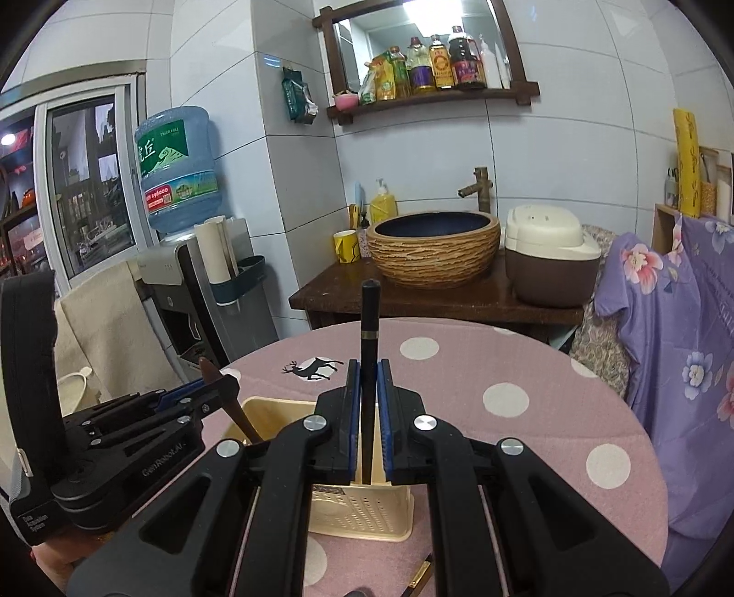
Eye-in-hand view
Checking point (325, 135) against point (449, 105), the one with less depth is point (449, 105).
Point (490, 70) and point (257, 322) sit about 1.159 m from each other.
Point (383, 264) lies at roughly 0.728 m from the camera.
